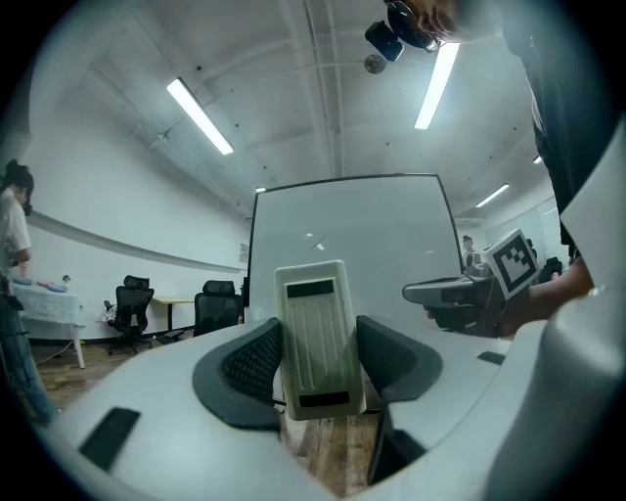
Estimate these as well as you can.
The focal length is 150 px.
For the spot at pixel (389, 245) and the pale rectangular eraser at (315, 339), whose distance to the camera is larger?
spot at pixel (389, 245)
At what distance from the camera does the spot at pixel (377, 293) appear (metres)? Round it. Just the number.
0.70
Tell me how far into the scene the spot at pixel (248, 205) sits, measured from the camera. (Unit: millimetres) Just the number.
4221
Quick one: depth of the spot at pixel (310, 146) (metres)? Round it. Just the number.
2.63
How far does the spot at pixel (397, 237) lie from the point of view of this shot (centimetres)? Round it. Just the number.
74
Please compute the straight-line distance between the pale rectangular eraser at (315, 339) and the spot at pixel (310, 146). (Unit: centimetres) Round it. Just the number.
332
